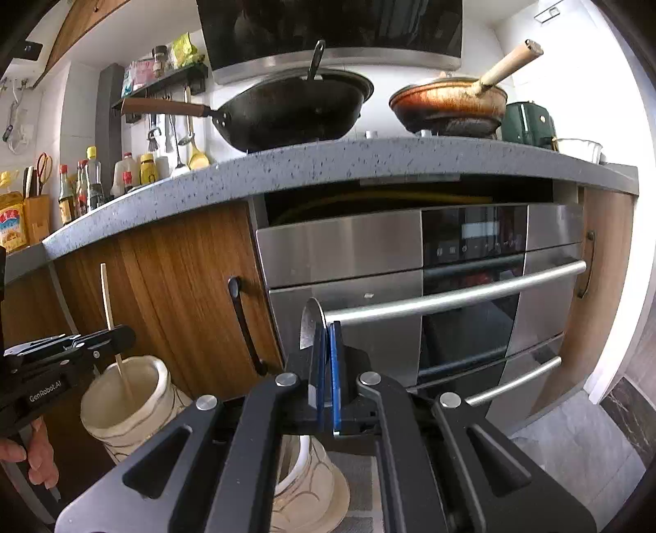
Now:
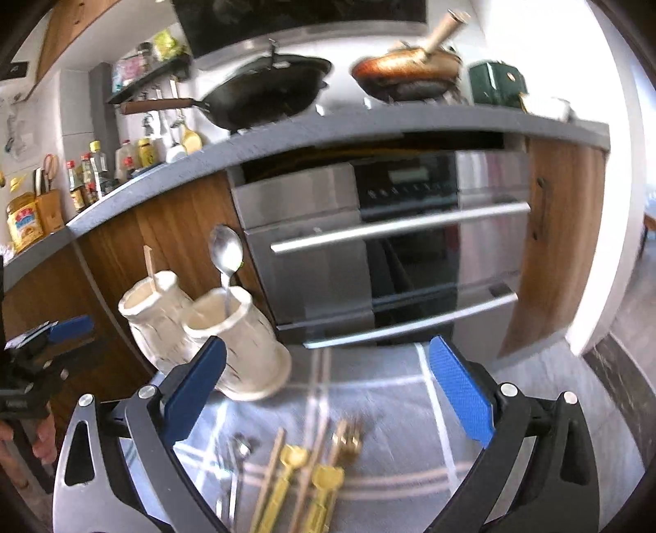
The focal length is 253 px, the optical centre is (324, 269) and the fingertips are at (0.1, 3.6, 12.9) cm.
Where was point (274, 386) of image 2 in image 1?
[329, 523]
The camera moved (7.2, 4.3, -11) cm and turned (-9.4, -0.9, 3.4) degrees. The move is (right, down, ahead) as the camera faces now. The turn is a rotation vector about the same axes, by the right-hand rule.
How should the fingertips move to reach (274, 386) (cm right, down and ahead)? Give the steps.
Match in image 1: (329, 523)
Lens distortion: too large to triangulate
Depth by eye ≈ 25.9 cm
Right of the camera ≈ -5.6 cm
Down from the camera ≈ 13.2 cm
From the fingertips = (right, down, depth) − fingertips = (-5.6, 13.2, 25.9) − (0.1, 3.6, 12.9) = (-5.7, 9.6, 13.0) cm
Between the fingers? no
